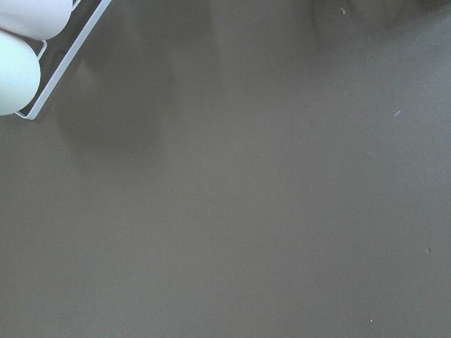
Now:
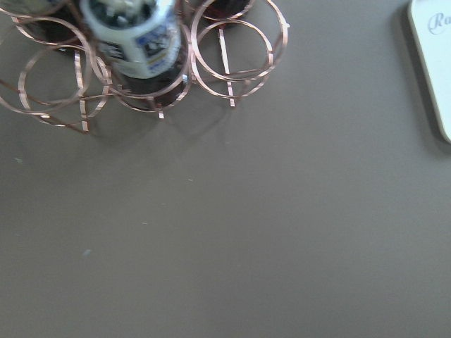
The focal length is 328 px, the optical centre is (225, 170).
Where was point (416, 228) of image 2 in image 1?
out of view
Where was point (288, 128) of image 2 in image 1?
out of view
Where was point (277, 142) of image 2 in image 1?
out of view
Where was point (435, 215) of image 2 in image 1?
out of view
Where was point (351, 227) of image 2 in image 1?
out of view
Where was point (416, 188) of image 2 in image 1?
out of view
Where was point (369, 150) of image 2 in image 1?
out of view
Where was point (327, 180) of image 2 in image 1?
out of view
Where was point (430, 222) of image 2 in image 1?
out of view
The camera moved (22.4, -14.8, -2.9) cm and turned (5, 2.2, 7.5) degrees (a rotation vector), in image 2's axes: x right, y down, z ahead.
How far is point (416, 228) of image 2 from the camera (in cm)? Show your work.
Match in image 1: out of view, so can't triangulate
Depth by eye ≈ 42.1 cm
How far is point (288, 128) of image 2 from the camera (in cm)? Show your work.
Match in image 1: out of view, so can't triangulate
Depth by eye ≈ 42.3 cm
